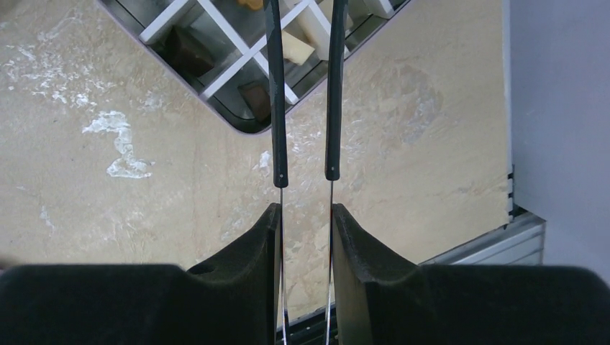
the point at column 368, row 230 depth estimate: 345 millimetres.
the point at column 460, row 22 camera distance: 273 millimetres.
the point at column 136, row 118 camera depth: 244 millimetres.
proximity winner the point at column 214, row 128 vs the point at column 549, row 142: The point at column 214, row 128.
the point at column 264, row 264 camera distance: 82 millimetres.
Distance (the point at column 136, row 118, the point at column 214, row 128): 60 millimetres.
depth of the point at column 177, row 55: 200 millimetres.
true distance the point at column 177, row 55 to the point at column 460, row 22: 238 millimetres.
